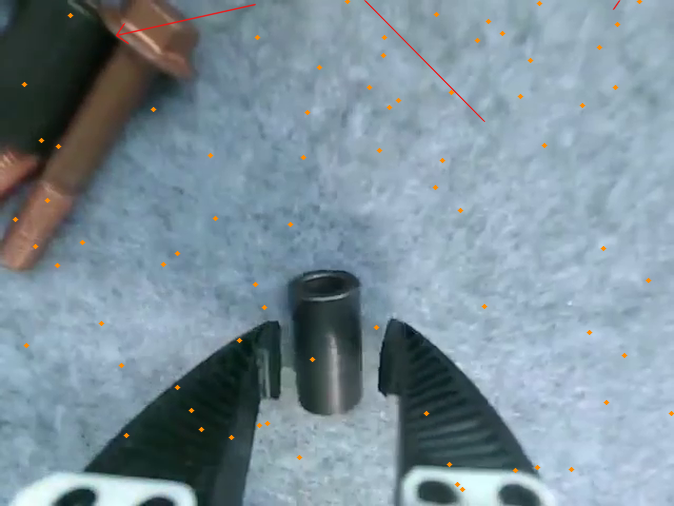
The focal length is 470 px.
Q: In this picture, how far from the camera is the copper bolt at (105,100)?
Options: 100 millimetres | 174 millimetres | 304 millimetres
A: 100 millimetres
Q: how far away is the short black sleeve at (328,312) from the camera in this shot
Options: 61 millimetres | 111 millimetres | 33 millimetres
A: 111 millimetres
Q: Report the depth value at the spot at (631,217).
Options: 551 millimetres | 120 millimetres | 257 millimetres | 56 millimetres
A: 120 millimetres
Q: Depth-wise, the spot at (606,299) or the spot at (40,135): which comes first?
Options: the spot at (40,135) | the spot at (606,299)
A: the spot at (40,135)
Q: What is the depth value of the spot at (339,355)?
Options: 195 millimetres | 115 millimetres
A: 115 millimetres
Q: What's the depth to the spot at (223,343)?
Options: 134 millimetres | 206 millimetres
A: 134 millimetres
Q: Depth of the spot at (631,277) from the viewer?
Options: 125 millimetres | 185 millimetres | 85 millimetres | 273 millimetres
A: 125 millimetres
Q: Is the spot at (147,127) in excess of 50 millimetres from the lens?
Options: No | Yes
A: Yes
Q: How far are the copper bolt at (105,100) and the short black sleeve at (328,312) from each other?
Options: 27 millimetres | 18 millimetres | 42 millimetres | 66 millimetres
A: 66 millimetres
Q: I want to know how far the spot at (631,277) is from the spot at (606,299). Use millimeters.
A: 8 millimetres
